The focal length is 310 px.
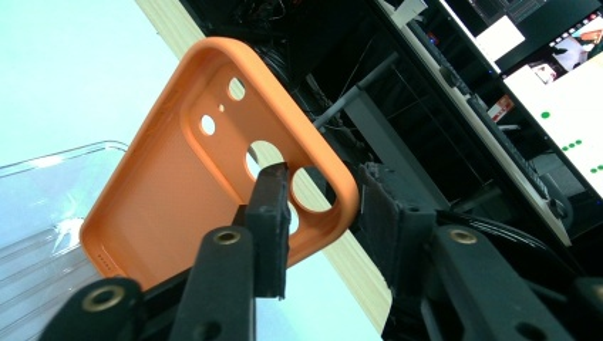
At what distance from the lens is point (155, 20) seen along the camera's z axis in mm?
362

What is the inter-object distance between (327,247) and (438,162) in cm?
140.3

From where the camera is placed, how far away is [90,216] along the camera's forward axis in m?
0.15

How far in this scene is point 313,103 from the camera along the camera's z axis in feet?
6.29

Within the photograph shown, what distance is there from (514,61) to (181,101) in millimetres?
1424

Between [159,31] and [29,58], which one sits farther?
[159,31]

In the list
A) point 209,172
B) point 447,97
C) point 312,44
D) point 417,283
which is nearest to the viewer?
point 417,283

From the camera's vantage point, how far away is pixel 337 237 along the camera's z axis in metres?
0.08

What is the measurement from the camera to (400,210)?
2.83 inches

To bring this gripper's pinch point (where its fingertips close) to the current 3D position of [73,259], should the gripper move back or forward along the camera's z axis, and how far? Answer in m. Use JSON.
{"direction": "forward", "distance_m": 0.056}

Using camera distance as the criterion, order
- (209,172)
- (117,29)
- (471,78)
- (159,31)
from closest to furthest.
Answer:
(209,172) → (117,29) → (159,31) → (471,78)

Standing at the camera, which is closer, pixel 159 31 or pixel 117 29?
pixel 117 29

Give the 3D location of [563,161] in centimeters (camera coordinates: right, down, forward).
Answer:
(99.9, -3.3, 116.4)

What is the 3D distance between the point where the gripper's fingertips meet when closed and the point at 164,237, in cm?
7.7

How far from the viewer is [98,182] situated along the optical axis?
0.504 feet

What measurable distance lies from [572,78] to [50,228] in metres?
1.49

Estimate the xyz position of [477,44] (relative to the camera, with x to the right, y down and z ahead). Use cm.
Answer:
(69.9, -49.7, 121.7)

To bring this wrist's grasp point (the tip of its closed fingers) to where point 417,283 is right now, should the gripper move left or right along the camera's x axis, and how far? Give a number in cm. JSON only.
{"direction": "right", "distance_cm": 2.0}

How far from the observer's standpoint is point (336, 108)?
1578 millimetres

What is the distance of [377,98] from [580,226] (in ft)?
3.26

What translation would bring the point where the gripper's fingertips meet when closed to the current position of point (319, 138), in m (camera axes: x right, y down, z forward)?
(-0.004, -0.015, -0.033)

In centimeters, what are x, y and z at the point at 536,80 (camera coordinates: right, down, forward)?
(88.7, -33.8, 115.2)

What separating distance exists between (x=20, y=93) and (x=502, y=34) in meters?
1.44

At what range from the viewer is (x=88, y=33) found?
0.26m

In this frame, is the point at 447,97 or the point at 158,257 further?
the point at 447,97

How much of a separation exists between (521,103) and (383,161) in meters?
0.62

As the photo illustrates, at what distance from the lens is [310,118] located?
5.894ft
